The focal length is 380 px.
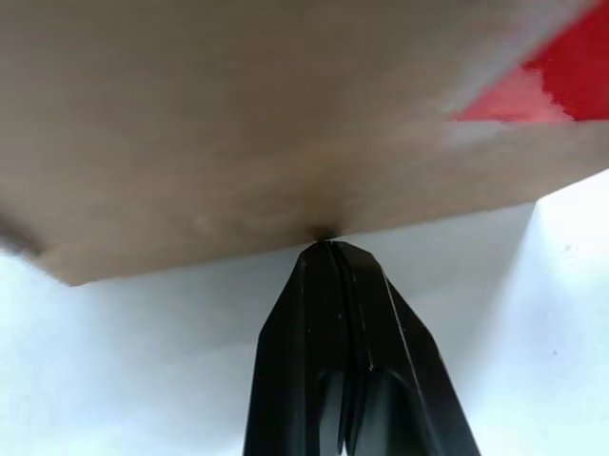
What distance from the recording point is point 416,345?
0.201 ft

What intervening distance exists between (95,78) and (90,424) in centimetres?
8.0

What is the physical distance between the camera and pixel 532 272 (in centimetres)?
11.2

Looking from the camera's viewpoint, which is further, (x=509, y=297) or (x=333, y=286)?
(x=509, y=297)

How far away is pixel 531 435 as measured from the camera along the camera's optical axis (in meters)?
0.097

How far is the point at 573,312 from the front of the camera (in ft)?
0.361

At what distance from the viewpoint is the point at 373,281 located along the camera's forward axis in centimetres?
7.1

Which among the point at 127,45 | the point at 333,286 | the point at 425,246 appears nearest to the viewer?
the point at 127,45

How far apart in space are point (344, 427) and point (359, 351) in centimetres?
1.5

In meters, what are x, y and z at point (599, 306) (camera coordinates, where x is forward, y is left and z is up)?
(0.112, -0.091, -0.024)

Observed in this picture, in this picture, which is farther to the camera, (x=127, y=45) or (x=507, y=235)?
(x=507, y=235)

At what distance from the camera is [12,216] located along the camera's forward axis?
60mm

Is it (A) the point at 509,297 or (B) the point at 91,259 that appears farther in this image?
(A) the point at 509,297

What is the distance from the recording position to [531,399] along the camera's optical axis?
10.1 cm

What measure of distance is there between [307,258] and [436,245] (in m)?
0.048

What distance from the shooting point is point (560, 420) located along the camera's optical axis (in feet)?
0.328

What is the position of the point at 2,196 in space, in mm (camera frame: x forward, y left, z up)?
(56, 46, 5)

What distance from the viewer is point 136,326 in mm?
89

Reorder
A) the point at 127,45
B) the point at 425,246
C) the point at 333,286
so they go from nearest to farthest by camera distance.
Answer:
the point at 127,45 → the point at 333,286 → the point at 425,246

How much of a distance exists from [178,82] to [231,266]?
0.056m

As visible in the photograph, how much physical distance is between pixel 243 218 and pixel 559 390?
100 millimetres

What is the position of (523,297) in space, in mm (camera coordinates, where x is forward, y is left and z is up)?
(109, -65, -21)
